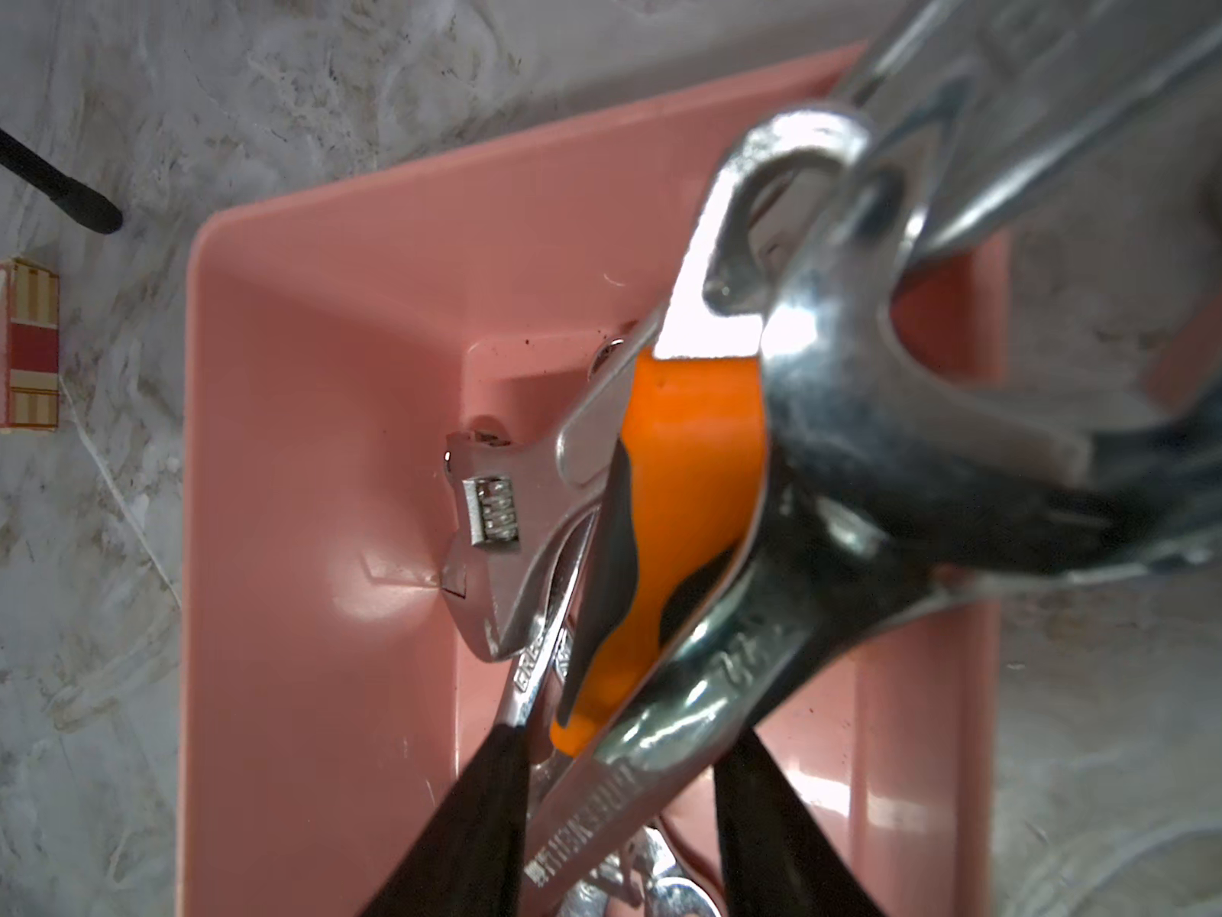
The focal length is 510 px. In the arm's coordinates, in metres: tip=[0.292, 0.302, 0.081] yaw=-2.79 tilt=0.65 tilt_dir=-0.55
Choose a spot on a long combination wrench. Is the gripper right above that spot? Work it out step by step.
Long combination wrench: pixel (615, 785)
Spot straight below the gripper: (626, 749)
Offset right in the image ≈ 0.002 m
Offset up in the image ≈ -0.002 m
Image right, in the arm's axes = (cos(yaw), sin(yaw)) = (cos(-2.79), sin(-2.79)) = (-0.939, -0.344)
Image up, in the arm's axes = (-sin(yaw), cos(yaw)) = (0.344, -0.939)
Move = offset right · image right + offset up · image up = 0.002 · (-0.939, -0.344) + (-0.002) · (0.344, -0.939) = (-0.003, 0.001) m
Goal = tip + move = (0.292, 0.302) + (-0.003, 0.001) = (0.289, 0.303) m
Length of the move = √((-0.003)² + 0.001²) = 0.003 m
Lined up (within 0.02 m)? 0.003 < 0.02, so yes
